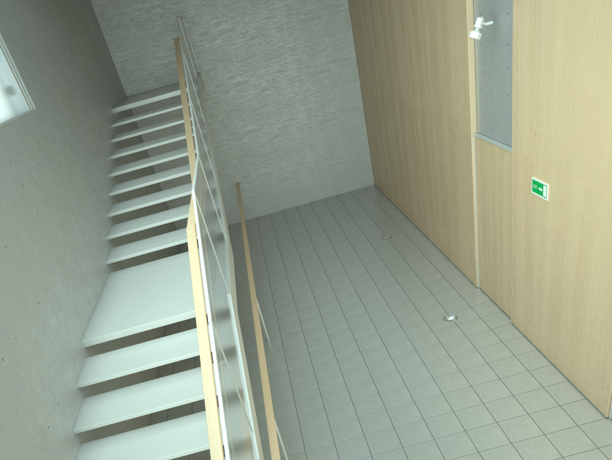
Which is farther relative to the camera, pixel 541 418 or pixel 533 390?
pixel 533 390

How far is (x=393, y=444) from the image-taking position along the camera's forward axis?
496 cm

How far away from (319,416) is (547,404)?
2.37 meters

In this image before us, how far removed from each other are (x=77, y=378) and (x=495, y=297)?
5182 mm

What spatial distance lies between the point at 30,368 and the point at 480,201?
546cm

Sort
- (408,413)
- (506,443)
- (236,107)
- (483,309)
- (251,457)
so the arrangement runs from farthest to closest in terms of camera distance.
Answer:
1. (236,107)
2. (483,309)
3. (408,413)
4. (506,443)
5. (251,457)

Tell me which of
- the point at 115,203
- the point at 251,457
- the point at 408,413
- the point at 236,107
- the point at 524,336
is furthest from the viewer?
the point at 236,107

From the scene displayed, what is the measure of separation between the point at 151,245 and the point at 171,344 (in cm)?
223

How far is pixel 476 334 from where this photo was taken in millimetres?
6473

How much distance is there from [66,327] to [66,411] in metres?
0.92

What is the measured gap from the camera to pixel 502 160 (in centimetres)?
621

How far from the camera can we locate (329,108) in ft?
40.9

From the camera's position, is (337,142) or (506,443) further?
(337,142)

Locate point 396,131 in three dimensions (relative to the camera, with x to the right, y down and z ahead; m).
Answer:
(1.60, -1.64, 10.22)

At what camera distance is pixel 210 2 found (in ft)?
38.1

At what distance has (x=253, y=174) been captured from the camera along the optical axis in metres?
12.6

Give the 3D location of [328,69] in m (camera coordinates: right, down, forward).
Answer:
(0.46, -3.12, 12.25)

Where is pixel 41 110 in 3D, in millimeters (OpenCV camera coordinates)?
(-2921, -1245, 6444)

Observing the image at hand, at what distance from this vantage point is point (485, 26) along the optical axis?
20.5 ft

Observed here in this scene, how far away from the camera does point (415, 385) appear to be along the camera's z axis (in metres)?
5.78

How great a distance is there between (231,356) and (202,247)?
905 millimetres

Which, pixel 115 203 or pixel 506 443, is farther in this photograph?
pixel 115 203

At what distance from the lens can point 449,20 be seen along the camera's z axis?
6995 millimetres
